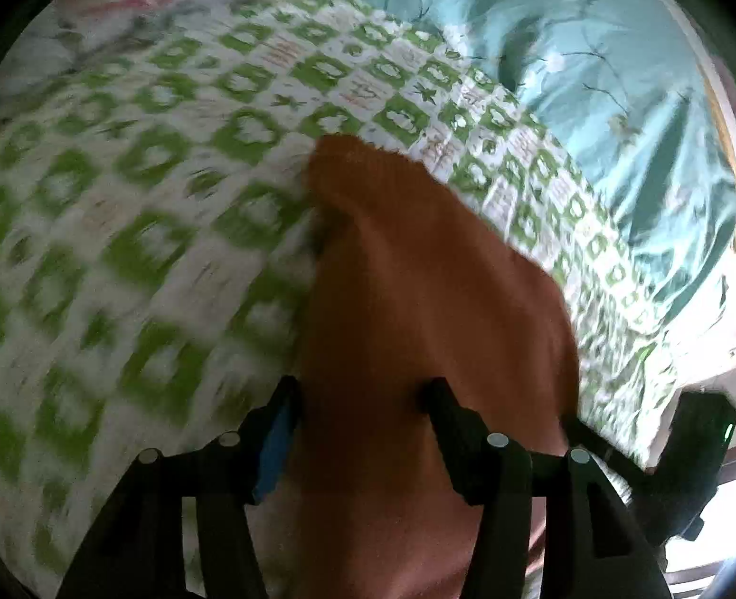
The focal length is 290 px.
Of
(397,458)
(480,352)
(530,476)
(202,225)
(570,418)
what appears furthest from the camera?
(570,418)

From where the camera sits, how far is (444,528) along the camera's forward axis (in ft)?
0.351

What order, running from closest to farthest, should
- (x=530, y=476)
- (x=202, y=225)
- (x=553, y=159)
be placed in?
(x=530, y=476), (x=202, y=225), (x=553, y=159)

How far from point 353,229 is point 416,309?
4.7 centimetres

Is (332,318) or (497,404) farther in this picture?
(497,404)

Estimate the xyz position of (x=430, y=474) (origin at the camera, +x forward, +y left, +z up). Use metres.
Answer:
(0.109, -0.027, -0.076)

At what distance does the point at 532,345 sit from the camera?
0.577 ft

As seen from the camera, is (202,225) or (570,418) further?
(570,418)

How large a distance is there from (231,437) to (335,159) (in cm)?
14.1

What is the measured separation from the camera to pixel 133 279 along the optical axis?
0.350ft

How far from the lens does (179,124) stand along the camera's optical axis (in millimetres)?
131

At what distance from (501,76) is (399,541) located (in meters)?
0.431

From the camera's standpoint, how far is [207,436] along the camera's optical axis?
0.107m

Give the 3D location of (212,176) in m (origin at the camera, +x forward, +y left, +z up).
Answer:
(0.138, 0.087, 0.070)

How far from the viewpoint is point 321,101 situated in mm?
181

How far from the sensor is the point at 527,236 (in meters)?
0.257

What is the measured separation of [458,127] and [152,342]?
0.926ft

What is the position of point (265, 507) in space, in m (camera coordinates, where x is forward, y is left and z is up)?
(0.108, 0.049, -0.099)

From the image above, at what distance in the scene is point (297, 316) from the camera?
0.144 m

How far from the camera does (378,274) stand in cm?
12.5

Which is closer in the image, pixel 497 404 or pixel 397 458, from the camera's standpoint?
pixel 397 458

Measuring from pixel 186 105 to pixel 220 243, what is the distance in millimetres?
110

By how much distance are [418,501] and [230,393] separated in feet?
0.318
